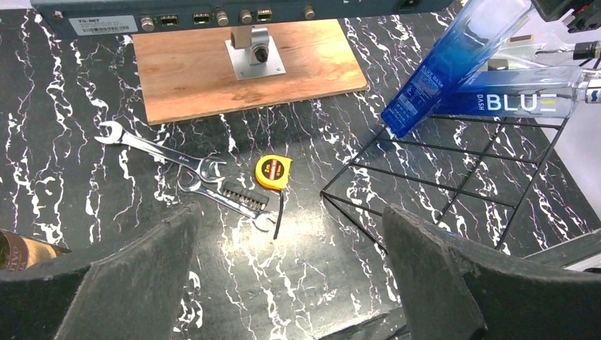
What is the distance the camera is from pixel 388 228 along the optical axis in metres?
0.14

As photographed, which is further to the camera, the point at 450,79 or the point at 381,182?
the point at 381,182

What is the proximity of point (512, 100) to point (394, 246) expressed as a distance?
48.4 centimetres

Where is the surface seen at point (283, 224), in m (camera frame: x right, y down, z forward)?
(-0.020, 0.085, 0.513)

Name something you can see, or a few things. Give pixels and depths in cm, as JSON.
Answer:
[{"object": "wooden board", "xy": [205, 78], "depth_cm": 57.5}, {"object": "orange tape measure", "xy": [273, 172], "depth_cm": 52.2}]

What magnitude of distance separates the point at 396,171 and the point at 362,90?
0.19m

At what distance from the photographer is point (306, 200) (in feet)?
1.76

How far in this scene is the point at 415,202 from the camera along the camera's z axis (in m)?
0.58

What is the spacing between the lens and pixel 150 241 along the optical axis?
98 millimetres

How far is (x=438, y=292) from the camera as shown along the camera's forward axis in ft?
0.31

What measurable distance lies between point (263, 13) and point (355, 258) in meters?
0.39

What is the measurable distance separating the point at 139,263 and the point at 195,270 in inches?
15.77

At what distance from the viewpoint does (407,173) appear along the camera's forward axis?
60.0 centimetres

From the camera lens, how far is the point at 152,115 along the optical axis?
0.53 metres

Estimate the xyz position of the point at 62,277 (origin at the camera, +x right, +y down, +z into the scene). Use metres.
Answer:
(-0.047, 0.021, 0.062)

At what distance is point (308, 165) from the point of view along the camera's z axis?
0.56 meters

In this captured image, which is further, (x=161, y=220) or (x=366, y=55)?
(x=366, y=55)

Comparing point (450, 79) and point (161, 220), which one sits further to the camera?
point (450, 79)
